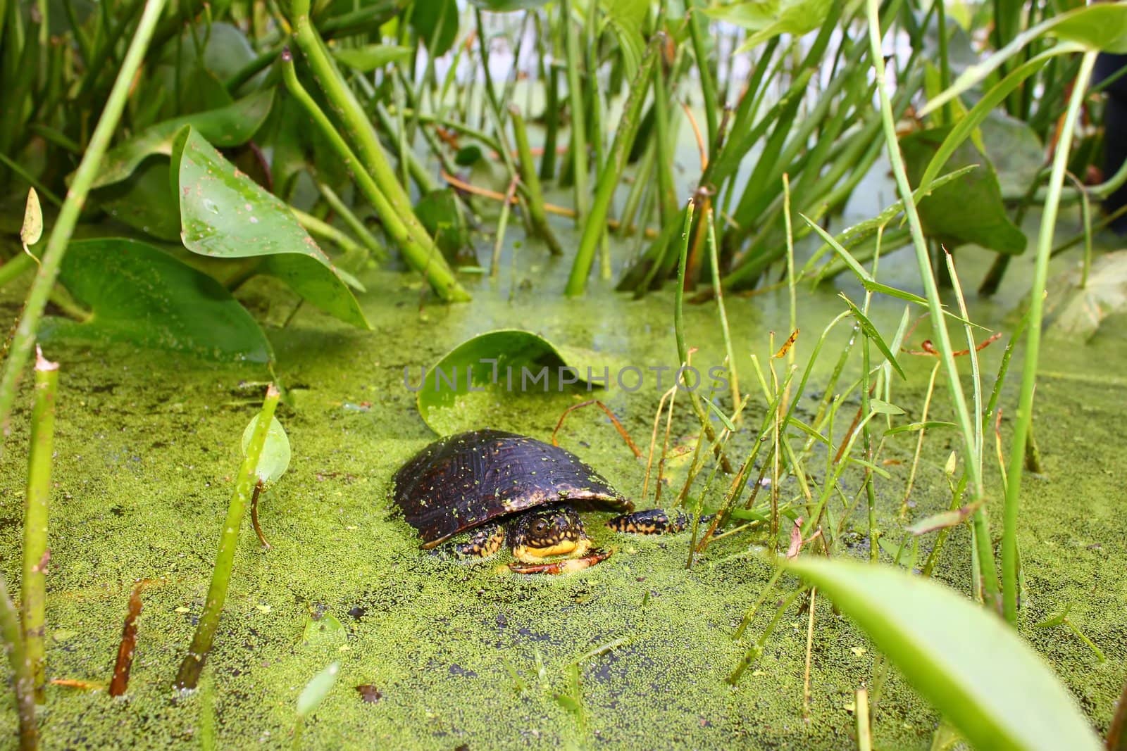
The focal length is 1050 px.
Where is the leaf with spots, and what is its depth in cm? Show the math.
Pixel: (152, 303)
Edge pixels: (60, 274), (268, 341)
Size in the image = √((268 − 60)² + (341 − 274)²) = 219 px
True size ≈ 17.1 cm
Depth = focal length × true size ÷ size in the image = 1050 × 17.1 ÷ 219 = 82.0 cm
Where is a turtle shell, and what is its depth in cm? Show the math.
Pixel: (494, 482)
Edge pixels: (397, 489), (600, 475)
Size in the image = √((600 − 397)² + (489 − 475)²) = 203 px
True size ≈ 13.5 cm
Depth = focal length × true size ÷ size in the image = 1050 × 13.5 ÷ 203 = 69.8 cm
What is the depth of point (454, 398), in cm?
81.3
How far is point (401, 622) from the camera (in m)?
0.594
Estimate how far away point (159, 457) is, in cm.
72.2
